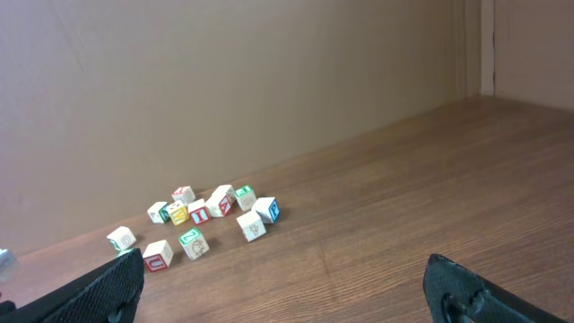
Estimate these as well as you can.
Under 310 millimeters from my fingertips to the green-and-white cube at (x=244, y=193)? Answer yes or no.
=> No
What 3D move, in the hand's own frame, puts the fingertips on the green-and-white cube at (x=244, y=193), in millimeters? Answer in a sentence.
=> Go 71 millimeters to the left, 188 millimeters down and 362 millimeters forward.
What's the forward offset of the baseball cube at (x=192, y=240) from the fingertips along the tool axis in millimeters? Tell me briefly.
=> About 268 millimeters.
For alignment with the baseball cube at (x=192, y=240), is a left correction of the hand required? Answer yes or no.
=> Yes
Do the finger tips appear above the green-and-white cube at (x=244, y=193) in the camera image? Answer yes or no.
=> No.
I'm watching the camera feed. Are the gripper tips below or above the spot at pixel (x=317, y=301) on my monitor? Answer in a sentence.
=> The gripper tips appear above the spot at pixel (x=317, y=301) in the image.
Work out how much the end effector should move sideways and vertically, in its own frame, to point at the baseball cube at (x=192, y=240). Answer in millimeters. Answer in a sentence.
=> It's 137 millimeters to the left and 214 millimeters down in the gripper's frame.
